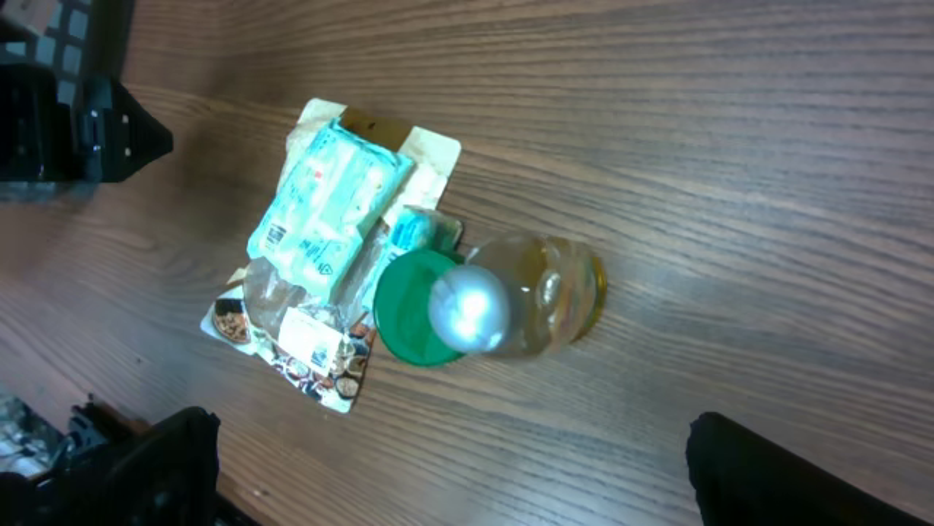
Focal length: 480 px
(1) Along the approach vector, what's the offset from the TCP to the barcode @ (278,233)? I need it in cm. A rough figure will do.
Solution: Around 26 centimetres to go.
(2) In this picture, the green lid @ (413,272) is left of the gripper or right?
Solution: From what I can see, left.
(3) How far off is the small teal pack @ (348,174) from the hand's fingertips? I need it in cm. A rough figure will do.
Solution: Looks like 28 centimetres.
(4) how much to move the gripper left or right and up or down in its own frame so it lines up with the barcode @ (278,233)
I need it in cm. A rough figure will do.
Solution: In the gripper's frame, pointing the fingers straight at the barcode @ (278,233) calls for a shift of 14 centimetres to the left and 6 centimetres down.
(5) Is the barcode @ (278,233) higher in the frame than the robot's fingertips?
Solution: Yes.
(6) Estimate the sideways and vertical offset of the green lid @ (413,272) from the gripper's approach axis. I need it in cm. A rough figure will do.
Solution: Shift 3 centimetres to the left and 5 centimetres down.
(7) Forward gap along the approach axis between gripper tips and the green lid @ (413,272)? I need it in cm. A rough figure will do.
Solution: 17 centimetres ahead.
